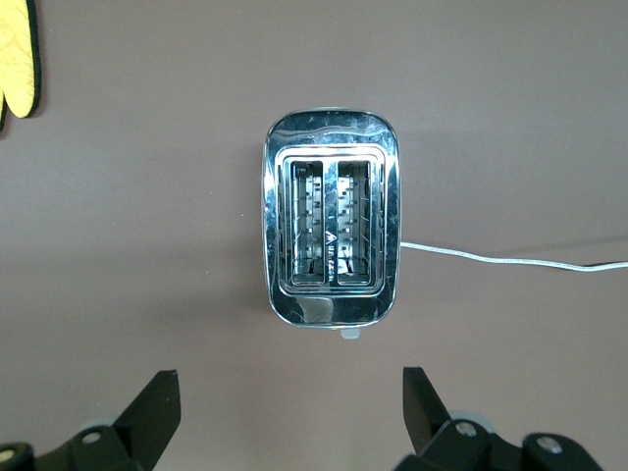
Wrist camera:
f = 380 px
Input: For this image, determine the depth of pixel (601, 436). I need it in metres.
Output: Approx. 0.635 metres.
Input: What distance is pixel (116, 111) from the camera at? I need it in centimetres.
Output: Approx. 58.7 centimetres.
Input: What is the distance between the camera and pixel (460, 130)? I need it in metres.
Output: Approx. 0.578 metres.
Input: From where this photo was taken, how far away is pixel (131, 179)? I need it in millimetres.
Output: Approx. 600 millimetres.
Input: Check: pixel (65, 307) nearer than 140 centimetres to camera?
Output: Yes.
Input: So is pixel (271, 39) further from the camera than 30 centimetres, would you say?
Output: Yes.
